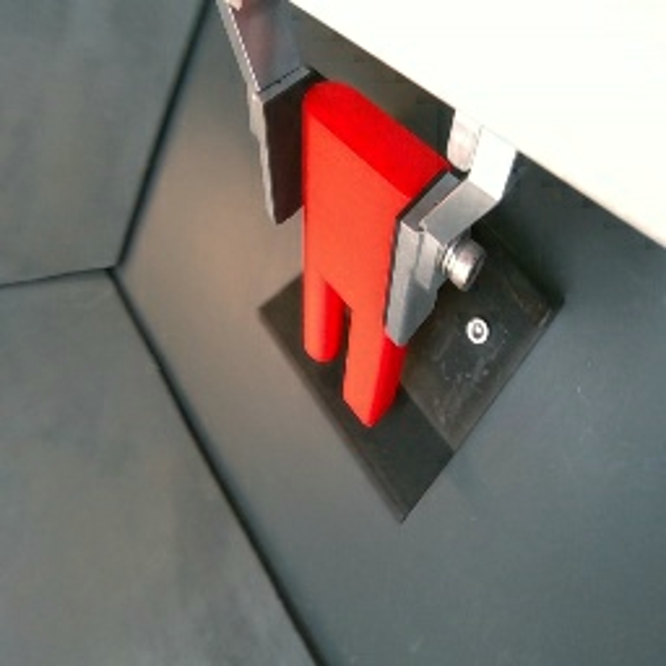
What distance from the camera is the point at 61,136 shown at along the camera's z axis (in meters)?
0.327

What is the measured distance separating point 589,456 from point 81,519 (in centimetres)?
33.1

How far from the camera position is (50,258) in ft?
1.212

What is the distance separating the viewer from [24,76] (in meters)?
0.308

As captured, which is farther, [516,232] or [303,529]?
[303,529]

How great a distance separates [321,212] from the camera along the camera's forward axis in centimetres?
14.8

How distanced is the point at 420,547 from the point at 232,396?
15.6 centimetres

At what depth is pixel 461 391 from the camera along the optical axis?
0.209 metres

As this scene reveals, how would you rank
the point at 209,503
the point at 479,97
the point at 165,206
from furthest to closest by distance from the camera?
the point at 165,206, the point at 209,503, the point at 479,97

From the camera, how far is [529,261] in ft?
0.639

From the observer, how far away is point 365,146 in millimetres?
122

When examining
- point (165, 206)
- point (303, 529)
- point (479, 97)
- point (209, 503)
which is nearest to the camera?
point (479, 97)

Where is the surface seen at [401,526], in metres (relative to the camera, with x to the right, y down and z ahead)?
(0.045, 0.086, 0.239)

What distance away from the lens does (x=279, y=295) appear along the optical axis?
245 millimetres

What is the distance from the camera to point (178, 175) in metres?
0.328

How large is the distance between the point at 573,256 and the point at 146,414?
308mm

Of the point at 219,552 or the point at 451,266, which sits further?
the point at 219,552

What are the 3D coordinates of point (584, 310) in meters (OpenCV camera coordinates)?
(0.118, -0.008, 0.183)

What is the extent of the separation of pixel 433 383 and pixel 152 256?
259 mm

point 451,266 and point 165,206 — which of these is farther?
point 165,206

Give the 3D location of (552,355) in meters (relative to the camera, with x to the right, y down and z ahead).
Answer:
(0.108, 0.008, 0.191)

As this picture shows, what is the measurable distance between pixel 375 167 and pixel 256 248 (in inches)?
7.15

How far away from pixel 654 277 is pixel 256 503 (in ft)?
0.844
